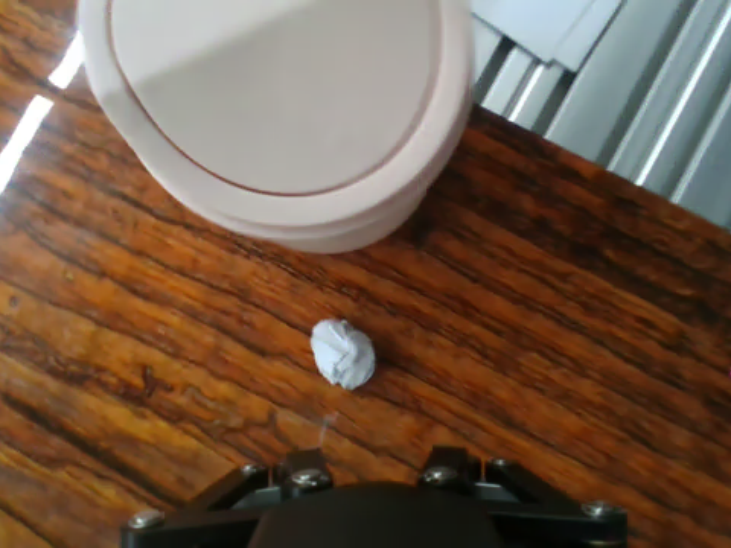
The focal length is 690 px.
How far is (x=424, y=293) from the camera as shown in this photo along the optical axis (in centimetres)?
37.7

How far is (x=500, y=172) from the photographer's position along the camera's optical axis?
0.38 metres

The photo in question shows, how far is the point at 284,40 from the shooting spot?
227 mm

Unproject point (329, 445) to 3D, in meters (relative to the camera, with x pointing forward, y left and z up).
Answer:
(0.372, 0.019, -0.092)

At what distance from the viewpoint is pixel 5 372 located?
0.38 meters

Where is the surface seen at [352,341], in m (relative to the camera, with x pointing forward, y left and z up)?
(0.347, 0.006, -0.034)

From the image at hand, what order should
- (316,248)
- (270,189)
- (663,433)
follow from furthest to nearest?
(663,433), (316,248), (270,189)

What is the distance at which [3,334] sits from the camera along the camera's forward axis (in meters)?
0.38

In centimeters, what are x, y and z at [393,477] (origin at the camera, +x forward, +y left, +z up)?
(37.0, -1.5, -10.9)

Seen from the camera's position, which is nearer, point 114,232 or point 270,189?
point 270,189

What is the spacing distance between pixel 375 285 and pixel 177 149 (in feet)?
0.55

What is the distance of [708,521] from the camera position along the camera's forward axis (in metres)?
0.36

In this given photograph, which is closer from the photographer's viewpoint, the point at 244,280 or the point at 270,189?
the point at 270,189

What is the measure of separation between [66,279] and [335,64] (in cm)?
22.9

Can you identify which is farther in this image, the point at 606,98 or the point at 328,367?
the point at 606,98

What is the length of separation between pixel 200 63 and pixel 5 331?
0.23m

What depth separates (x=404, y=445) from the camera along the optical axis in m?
0.37

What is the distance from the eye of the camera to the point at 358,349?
1.137 ft

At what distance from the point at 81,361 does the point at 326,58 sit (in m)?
0.24

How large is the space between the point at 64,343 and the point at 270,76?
0.744ft

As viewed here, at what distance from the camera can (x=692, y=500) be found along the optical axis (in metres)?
0.36

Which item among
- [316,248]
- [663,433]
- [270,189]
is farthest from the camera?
[663,433]

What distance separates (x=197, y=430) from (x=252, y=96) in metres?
0.21
